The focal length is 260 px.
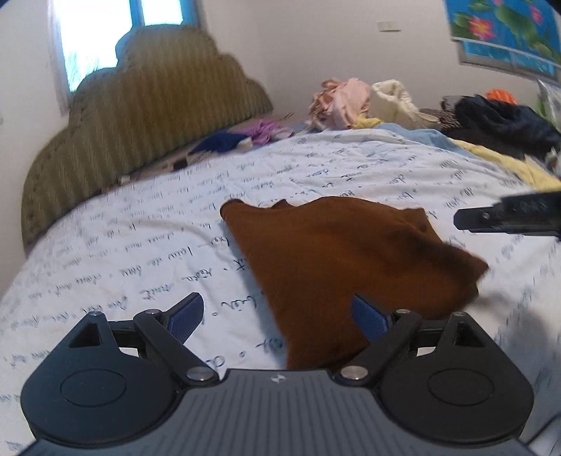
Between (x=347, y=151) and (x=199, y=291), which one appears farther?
(x=347, y=151)

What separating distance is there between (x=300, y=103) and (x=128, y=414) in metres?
2.470

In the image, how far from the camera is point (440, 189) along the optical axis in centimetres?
38.9

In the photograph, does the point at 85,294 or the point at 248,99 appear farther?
the point at 248,99

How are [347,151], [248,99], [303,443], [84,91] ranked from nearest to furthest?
[303,443] → [347,151] → [84,91] → [248,99]

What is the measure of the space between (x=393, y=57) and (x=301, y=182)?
1.944 m

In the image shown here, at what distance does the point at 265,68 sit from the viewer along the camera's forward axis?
2.111 meters

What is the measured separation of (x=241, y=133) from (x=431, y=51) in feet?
5.735

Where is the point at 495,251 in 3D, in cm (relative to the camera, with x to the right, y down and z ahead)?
(28.9, 2.5, 25.8)

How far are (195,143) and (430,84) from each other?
1857 mm

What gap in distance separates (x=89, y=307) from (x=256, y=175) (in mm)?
432

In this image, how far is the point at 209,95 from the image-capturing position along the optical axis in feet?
4.941

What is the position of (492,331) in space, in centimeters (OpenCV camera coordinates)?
(20.8, 9.5, 17.6)

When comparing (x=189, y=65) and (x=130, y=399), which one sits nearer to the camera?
(x=130, y=399)

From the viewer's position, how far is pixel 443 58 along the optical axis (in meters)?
1.432

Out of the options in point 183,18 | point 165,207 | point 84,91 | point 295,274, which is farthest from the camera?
point 183,18

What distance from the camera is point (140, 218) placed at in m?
0.481

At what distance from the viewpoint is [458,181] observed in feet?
1.319

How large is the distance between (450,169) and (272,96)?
7.170 ft

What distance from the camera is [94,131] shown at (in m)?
0.880

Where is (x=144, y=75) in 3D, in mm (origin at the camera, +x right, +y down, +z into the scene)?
(-684, -812, 1044)

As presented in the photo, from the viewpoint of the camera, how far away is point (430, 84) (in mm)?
1602

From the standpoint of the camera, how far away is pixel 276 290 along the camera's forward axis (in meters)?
0.241
